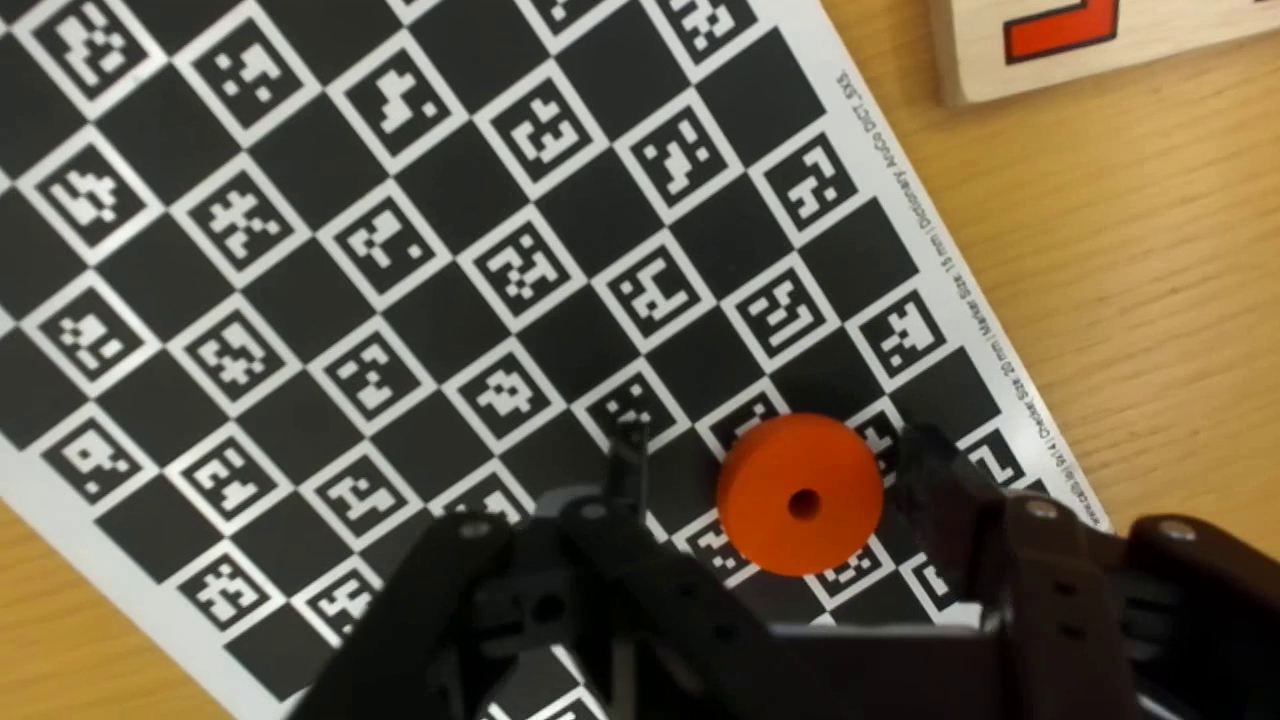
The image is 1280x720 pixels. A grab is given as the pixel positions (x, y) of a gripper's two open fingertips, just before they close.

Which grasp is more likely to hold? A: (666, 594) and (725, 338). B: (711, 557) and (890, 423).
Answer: B

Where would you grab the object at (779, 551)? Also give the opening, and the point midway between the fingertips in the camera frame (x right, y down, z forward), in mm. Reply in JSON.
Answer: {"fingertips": [[682, 551], [906, 415]], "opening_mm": 59, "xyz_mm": [34, 27, 167]}

